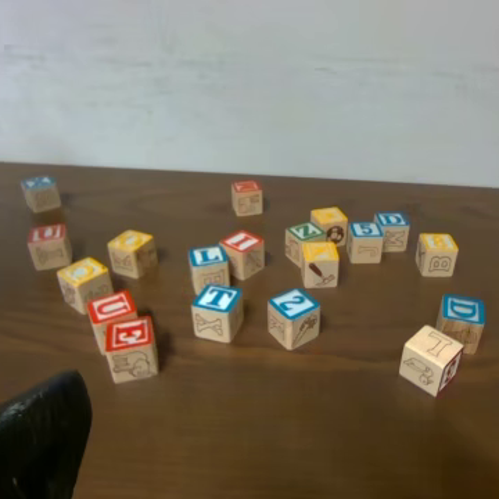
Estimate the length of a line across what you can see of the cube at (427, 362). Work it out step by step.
Actual size ≈ 4.0 cm
Edges: (414, 384), (445, 336)
Size in pixels = √((445 − 414)² + (384 − 336)²) = 57 px
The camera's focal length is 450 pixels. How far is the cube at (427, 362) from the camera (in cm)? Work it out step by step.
Depth = focal length × actual size ÷ size in pixels = 450 × 4.0 ÷ 57 = 31.6 cm
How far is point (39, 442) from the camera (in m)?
0.076
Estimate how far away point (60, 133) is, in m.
0.605
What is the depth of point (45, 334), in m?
0.344
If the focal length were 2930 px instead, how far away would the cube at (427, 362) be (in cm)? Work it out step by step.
Depth = focal length × actual size ÷ size in pixels = 2930 × 4.0 ÷ 57 = 205.6 cm
